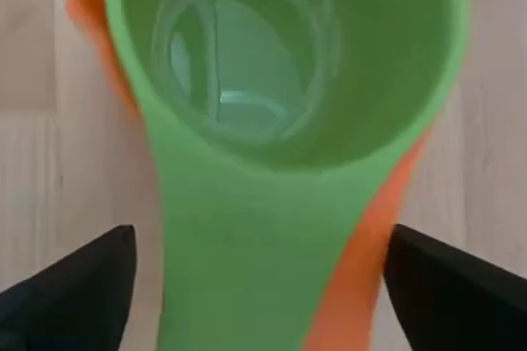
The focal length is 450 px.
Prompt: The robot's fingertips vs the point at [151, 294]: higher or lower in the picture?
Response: Higher.

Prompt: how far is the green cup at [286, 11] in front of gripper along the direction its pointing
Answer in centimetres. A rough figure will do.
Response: Approximately 5 cm.

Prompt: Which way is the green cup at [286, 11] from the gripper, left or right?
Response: Right.

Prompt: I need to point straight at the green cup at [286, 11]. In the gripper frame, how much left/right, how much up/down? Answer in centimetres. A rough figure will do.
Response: Right: 1 cm / up: 5 cm.

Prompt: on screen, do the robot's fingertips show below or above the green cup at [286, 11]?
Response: Below.

